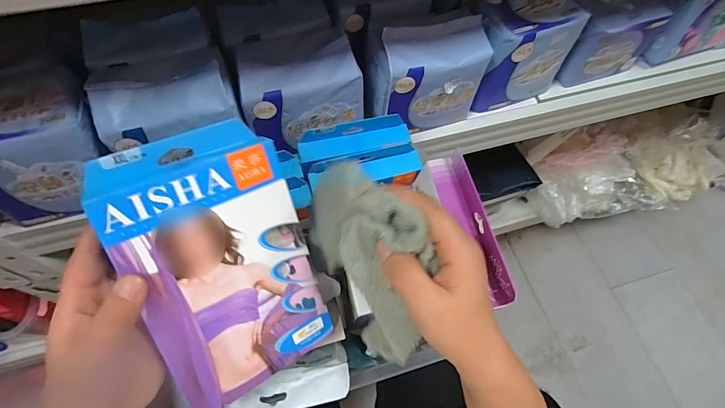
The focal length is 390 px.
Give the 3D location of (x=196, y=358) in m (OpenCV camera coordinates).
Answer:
(-0.120, 0.111, 0.285)

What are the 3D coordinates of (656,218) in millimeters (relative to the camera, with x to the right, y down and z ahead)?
(798, 39, 1028)

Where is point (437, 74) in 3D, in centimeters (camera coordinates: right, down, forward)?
(7.9, -13.7, 40.1)

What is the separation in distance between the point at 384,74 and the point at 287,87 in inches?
4.03

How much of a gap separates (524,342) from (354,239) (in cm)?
89.1

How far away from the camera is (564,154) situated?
86.1cm

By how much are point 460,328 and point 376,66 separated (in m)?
0.290

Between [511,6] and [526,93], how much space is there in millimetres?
124

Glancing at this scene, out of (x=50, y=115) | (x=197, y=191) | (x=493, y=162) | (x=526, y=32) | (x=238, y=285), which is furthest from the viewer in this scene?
(x=493, y=162)

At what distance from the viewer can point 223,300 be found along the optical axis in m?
0.286

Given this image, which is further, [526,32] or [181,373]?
[526,32]

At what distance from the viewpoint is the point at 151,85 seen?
35.8 cm

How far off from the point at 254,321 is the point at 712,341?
1.184 m

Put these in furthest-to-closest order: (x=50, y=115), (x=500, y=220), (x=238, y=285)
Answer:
(x=500, y=220)
(x=50, y=115)
(x=238, y=285)

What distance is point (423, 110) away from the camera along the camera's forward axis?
0.451 m

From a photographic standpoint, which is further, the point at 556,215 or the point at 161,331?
the point at 556,215

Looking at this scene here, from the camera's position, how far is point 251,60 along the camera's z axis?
1.254 ft

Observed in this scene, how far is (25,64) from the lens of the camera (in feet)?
1.248

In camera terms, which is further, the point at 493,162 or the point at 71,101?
the point at 493,162

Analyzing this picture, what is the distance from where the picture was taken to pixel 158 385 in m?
0.279

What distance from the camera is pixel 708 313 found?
3.222 ft

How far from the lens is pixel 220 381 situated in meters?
0.297

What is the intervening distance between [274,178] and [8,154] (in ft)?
0.807
